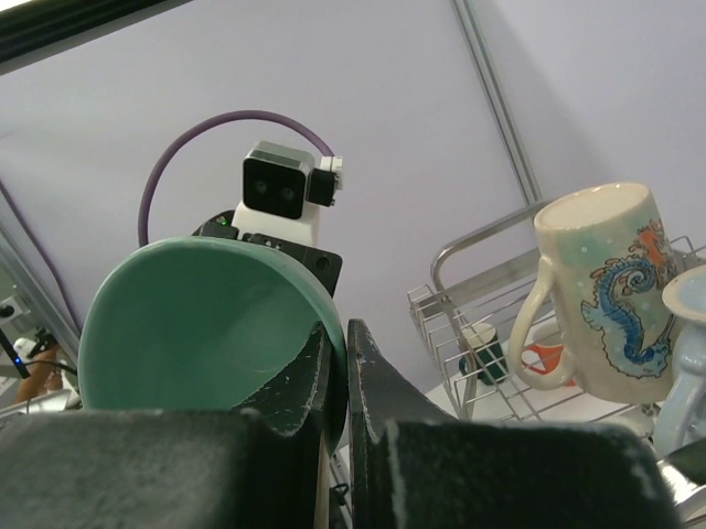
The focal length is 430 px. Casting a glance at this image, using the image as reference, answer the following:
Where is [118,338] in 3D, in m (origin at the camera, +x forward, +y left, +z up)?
(0.149, 0.081, -0.025)

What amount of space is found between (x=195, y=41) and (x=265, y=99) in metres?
0.16

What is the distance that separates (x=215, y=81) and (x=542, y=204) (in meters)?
0.64

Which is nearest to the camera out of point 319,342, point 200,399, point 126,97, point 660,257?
point 319,342

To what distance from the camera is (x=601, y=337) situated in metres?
0.30

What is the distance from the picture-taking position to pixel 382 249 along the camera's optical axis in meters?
0.97

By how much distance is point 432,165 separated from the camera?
3.166ft

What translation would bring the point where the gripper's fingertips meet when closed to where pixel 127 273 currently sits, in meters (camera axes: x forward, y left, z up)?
(-0.009, 0.070, 0.018)

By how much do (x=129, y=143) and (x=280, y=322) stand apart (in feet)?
2.53

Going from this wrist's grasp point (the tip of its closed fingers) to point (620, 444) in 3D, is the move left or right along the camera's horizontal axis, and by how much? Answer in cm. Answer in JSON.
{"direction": "right", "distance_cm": 2.4}

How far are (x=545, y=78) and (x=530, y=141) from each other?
157 millimetres

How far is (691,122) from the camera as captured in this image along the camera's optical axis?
64.2 centimetres

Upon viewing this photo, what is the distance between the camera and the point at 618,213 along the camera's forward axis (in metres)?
0.27

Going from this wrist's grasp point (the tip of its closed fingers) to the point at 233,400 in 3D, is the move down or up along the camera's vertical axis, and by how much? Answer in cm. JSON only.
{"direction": "down", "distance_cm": 3.5}

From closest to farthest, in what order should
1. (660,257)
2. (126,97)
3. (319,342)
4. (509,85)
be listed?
1. (319,342)
2. (660,257)
3. (126,97)
4. (509,85)

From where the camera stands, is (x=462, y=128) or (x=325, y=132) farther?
(x=462, y=128)

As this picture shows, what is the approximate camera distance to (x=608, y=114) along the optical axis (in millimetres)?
755

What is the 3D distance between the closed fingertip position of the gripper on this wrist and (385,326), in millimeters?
861

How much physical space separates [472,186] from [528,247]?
0.22 metres

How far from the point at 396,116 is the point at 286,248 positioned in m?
0.74

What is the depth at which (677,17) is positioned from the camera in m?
0.59

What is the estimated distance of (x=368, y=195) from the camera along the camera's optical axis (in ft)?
3.08

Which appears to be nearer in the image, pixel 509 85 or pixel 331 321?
pixel 331 321

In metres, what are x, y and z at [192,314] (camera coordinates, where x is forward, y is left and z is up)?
(0.169, 0.063, -0.018)

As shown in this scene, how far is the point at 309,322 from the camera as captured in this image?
17.6 cm

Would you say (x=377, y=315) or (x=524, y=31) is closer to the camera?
(x=524, y=31)

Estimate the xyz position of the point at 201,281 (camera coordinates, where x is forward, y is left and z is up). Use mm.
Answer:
(163, 57, -5)
